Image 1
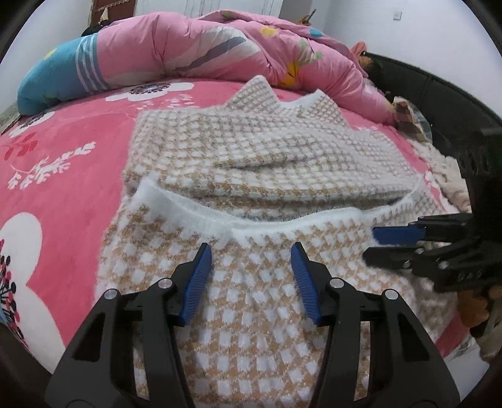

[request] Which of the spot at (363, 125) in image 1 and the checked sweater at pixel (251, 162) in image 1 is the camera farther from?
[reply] The spot at (363, 125) in image 1.
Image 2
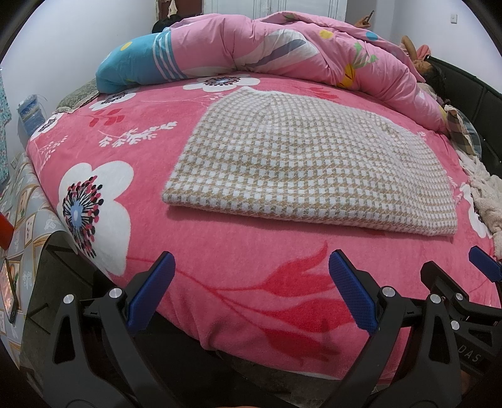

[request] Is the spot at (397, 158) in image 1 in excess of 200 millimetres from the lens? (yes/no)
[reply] Yes.
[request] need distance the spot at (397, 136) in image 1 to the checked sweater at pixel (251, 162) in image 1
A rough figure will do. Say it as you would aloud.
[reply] Seven hundred twelve millimetres.
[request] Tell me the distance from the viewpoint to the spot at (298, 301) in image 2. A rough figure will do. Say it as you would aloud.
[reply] One hundred fifty-five millimetres.
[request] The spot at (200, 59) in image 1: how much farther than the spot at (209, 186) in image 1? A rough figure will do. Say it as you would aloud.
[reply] Three hundred forty-four millimetres.
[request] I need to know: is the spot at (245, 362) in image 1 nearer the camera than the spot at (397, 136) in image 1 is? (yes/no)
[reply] Yes.
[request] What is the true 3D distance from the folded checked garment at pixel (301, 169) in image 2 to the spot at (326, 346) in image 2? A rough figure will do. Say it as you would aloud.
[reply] One hundred ninety-six millimetres.
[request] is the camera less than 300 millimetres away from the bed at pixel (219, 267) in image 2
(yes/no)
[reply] Yes.
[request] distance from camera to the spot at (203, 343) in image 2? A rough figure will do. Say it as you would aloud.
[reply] One hundred sixty-four millimetres.
